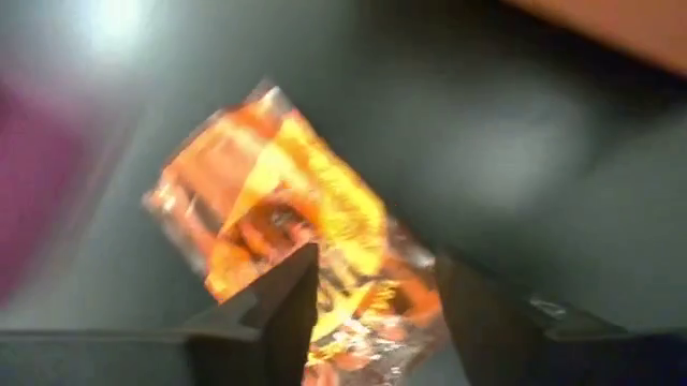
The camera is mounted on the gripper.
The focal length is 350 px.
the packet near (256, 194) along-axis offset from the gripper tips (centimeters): 2.5
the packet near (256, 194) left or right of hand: left
